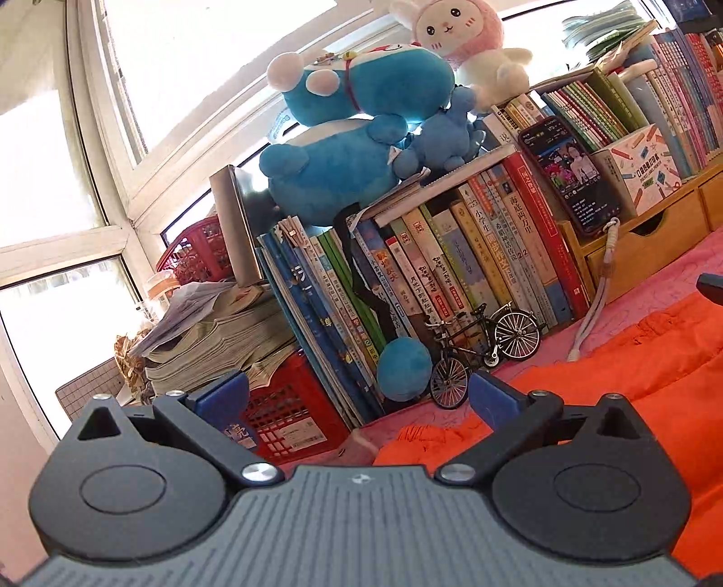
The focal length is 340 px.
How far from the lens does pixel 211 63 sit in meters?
0.584

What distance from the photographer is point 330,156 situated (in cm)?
38.4

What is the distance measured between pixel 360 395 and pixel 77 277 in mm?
628

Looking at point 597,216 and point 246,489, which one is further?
point 597,216

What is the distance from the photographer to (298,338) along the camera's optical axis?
16.22 inches

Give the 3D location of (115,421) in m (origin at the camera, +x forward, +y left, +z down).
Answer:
(0.067, 0.065, 0.034)

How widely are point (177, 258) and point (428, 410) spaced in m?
0.408

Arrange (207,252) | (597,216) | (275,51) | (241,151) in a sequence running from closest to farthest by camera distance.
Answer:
1. (597,216)
2. (207,252)
3. (275,51)
4. (241,151)

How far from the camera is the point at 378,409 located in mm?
422

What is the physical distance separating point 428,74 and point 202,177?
511 mm

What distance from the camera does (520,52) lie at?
367 millimetres

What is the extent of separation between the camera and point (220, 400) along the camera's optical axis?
0.363ft

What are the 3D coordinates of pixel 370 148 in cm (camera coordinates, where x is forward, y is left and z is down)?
(39.3, -1.3, -17.9)

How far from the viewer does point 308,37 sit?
1.601 feet

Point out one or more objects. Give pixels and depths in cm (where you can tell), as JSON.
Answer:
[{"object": "blue ball", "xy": [404, 368], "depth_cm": 37.6}, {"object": "orange puffer jacket", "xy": [632, 375]}, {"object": "pink mat", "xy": [669, 284]}, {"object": "red crate", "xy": [289, 406], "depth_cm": 43.0}, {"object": "model bicycle", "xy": [488, 347], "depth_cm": 40.9}]

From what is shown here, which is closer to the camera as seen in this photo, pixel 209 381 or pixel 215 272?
pixel 209 381

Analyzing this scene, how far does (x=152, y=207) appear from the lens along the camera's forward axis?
67.1 cm

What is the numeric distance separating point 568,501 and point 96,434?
0.376 ft
